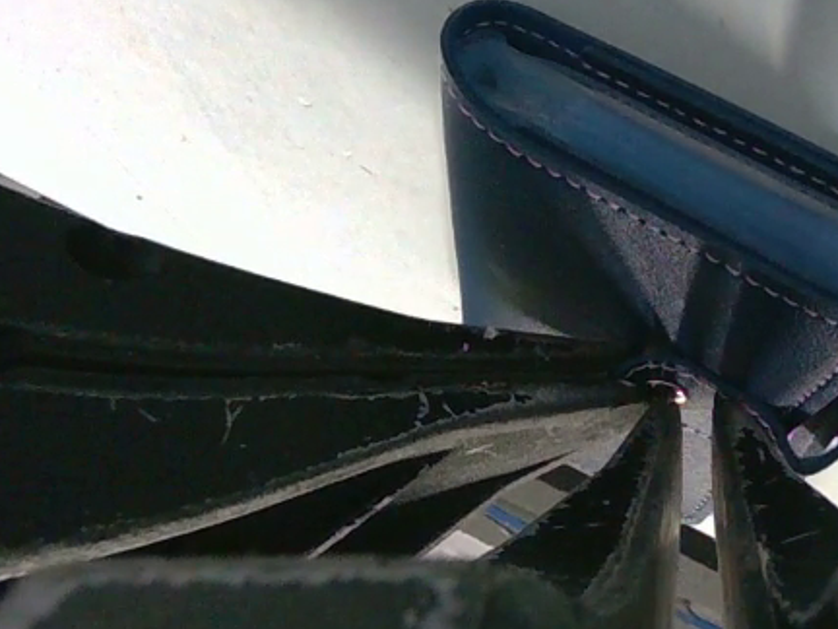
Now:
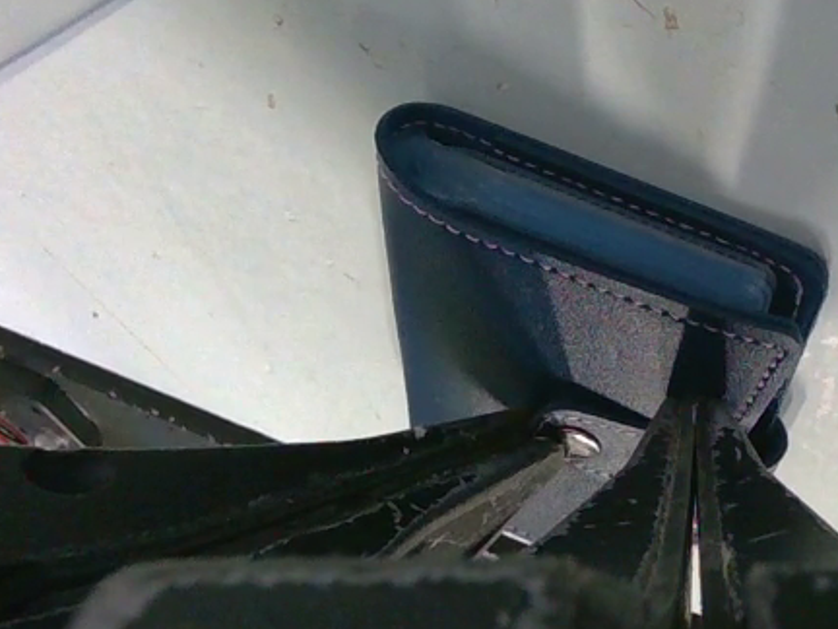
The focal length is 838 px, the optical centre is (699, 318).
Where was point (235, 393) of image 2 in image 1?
hidden
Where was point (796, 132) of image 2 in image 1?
[831, 22]
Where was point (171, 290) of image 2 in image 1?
[202, 175]
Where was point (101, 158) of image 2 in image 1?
[122, 31]
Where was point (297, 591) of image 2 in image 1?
on the gripper
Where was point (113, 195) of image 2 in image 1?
[138, 72]
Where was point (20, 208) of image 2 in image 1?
[57, 83]
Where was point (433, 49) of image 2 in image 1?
out of view
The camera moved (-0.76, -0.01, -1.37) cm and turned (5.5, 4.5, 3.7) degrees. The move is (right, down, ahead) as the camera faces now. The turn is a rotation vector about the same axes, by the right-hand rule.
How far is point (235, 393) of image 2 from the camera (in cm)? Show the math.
Match in image 1: hidden, so can't triangulate
Estimated depth ≈ 27.2 cm
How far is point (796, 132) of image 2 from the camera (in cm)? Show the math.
Match in image 1: (831, 22)
Lens distortion: small
Without the rotation = (831, 22) rotated by (-5.5, -4.5, -3.7) degrees = (745, 106)
Disparity in x = 745 - 796 = -51 px
Pixels from centre = 745 - 699 = 46 px
Depth = (focal length · move right - pixels from centre · move ahead) / disparity = (838 · (-0.76) - 46 · (-1.37)) / (-51) = (-636.88 - (-63.02)) / (-51) = -573.86 / (-51) = 11.3 cm
